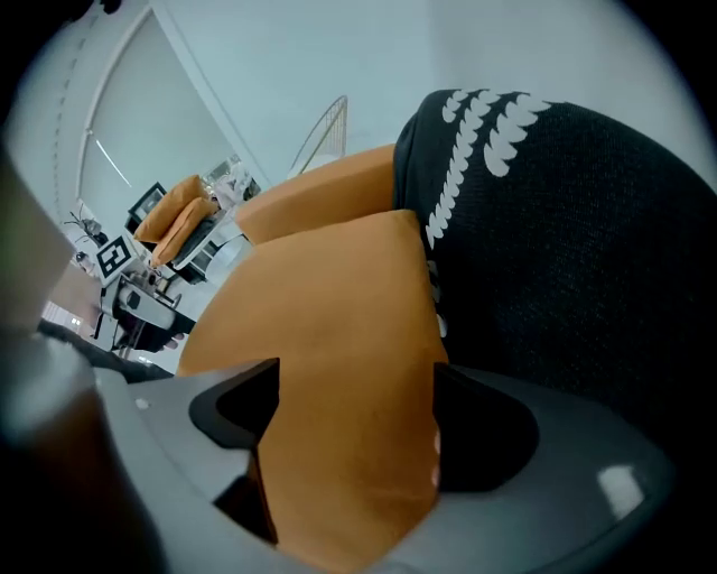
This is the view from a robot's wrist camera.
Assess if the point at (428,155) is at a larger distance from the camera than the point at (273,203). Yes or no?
no
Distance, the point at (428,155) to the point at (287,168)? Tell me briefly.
The real-world distance between the point at (428,155) and the point at (287,168) is approximately 124.9 cm.
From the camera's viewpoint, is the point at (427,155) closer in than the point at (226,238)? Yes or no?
yes
